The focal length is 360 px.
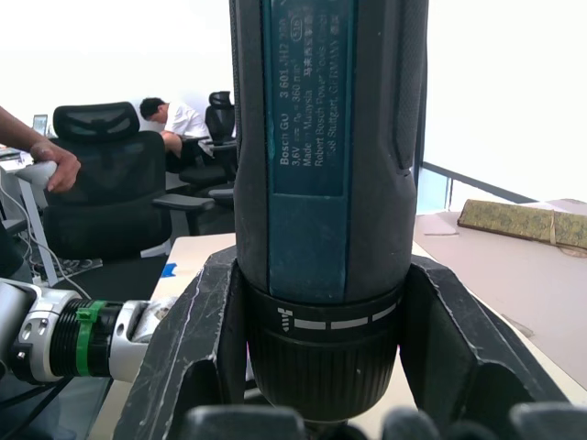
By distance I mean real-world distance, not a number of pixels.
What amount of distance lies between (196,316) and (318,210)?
2.8cm

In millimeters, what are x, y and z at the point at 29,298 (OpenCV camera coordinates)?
(-194, 59, 263)

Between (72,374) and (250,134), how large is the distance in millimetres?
275

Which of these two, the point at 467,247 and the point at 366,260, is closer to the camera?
the point at 366,260

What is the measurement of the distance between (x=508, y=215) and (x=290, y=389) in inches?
25.05

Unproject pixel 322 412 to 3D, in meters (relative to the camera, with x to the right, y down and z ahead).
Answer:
(0.006, 0.043, 0.079)

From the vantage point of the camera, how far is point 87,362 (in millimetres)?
252

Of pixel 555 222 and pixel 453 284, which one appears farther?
pixel 555 222

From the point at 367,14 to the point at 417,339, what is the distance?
5.9 centimetres

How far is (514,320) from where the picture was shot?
376 millimetres

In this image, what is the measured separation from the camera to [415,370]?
72 millimetres

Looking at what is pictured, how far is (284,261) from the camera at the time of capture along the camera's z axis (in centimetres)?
6.7

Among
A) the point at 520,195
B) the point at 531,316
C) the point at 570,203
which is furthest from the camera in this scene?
the point at 520,195

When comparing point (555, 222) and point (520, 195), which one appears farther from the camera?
point (520, 195)

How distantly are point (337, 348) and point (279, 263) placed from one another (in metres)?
0.021

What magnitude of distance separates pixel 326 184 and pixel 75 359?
0.268m

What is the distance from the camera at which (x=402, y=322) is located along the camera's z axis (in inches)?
3.05

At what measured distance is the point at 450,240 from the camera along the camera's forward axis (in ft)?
1.911

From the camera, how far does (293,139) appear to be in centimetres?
6.1

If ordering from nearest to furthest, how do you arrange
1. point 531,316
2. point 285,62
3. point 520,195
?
point 285,62, point 531,316, point 520,195

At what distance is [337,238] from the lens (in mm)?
64

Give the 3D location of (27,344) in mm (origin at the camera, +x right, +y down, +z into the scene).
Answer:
(-181, 86, 244)

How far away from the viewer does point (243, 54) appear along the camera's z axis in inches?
2.42
